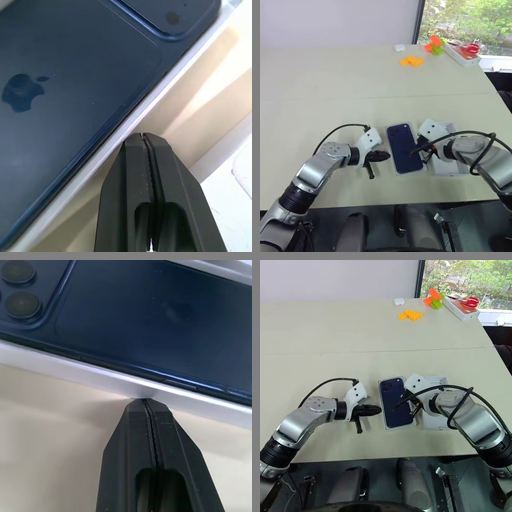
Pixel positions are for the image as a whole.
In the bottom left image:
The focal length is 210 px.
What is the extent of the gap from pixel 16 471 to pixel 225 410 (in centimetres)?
9.3

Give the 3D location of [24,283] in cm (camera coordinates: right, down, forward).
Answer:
(-4.6, -4.7, 9.3)

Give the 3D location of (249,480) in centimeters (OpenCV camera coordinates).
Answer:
(5.7, 4.3, 9.4)

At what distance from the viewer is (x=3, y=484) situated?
8.2 centimetres

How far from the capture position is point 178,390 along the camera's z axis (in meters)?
0.088

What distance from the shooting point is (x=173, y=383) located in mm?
88

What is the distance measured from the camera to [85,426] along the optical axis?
0.095 m

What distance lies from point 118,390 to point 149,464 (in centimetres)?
4.4

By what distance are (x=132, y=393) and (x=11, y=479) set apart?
2.41 inches

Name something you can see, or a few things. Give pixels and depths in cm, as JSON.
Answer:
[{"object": "white box", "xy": [88, 372], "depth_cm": 8.8}]

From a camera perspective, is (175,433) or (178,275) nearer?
(175,433)

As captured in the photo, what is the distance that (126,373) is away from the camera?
0.088 meters

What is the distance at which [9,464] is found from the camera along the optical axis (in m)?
0.085

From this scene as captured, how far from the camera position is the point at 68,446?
91mm

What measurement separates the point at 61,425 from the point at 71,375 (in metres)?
0.023

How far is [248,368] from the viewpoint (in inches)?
3.79

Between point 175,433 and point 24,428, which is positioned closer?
point 175,433

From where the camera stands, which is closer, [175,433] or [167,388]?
[175,433]
